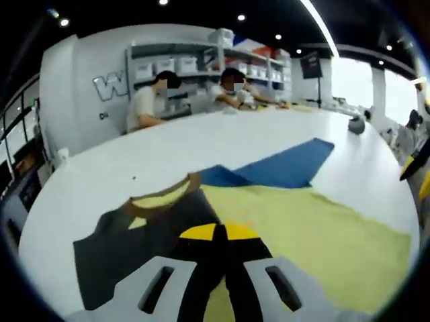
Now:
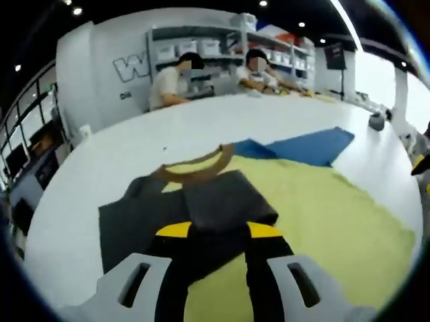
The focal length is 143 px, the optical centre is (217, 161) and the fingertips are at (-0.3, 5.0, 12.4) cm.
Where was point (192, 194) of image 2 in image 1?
[157, 230]
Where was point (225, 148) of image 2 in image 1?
[193, 177]
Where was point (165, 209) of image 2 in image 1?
[131, 248]
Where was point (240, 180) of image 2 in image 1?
[207, 212]
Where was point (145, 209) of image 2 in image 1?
[113, 247]
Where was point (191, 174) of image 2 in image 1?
[157, 208]
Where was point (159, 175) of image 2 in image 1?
[127, 209]
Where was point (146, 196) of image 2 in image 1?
[114, 233]
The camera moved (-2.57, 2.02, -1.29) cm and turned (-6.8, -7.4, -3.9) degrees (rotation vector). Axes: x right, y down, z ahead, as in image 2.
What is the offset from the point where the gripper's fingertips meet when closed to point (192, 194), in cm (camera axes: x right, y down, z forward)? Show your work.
Same point in image 1: (157, 230)
Lens distortion: too large to triangulate
Depth by eye ≈ 17.6 cm
Right of the camera ≈ -3.2 cm
Down from the camera ≈ 4.2 cm
From the fingertips = (right, down, depth) − fingertips = (-3.2, 4.2, 17.6) − (-0.3, 5.0, 12.4) = (-2.9, -0.8, 5.2) cm
Between the fingers? no
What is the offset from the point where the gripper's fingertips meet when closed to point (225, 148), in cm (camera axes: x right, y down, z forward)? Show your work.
Same point in image 1: (193, 177)
Lens distortion: small
Corrected for the turn = (193, 177) rotated by (6.8, 7.4, 3.9) degrees = (211, 159)
Shift in x = 211 − 225 = -14 px
Pixels from centre = 211 − 217 = -6 px
Depth = (focal length × move right − pixels from centre × move ahead) ÷ shift = (143 × (-2.57) − (-6) × (-1.29)) ÷ (-14) = (-367.51 − 7.74) ÷ (-14) = -375.25 ÷ (-14) = 26.8 cm
Right of the camera ≈ 1.4 cm
Down from the camera ≈ -2.3 cm
From the fingertips = (right, down, depth) − fingertips = (1.4, -2.3, 26.8) − (-0.3, 5.0, 12.4) = (1.7, -7.3, 14.4) cm
Between the fingers? no
